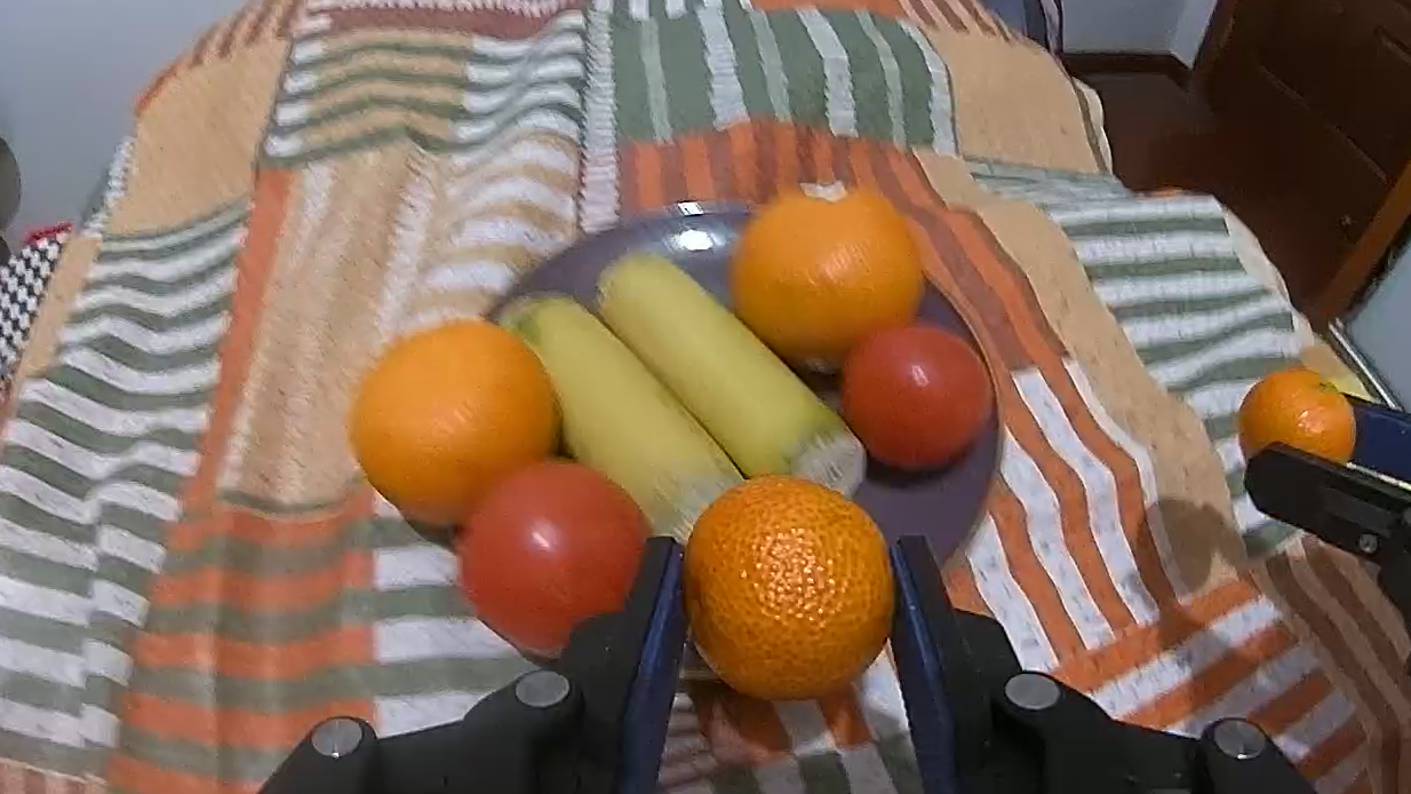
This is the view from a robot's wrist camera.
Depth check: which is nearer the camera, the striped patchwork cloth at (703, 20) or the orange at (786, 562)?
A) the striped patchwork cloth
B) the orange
B
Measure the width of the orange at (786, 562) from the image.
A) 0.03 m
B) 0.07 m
A
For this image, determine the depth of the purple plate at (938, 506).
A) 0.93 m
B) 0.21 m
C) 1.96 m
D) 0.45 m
B
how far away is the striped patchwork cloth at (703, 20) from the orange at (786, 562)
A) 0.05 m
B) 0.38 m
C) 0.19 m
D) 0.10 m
B
